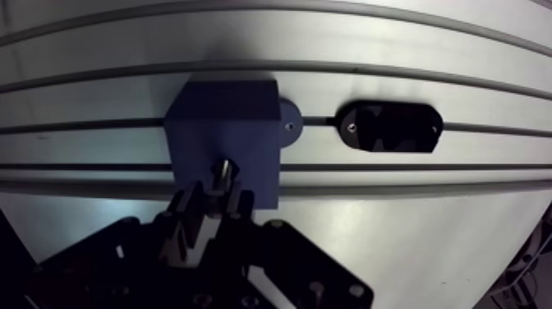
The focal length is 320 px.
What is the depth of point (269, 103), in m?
0.21
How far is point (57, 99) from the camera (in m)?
0.25
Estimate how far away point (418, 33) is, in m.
0.22
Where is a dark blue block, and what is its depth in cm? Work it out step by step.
Position in the image: (223, 122)
Edge pixels: (168, 144), (279, 144)
Size in the image = 279 - 168 = 111 px
Real size ≈ 7.3 cm
Depth = focal length × real size / size in the image = 320 × 7.3 / 111 = 21.0 cm
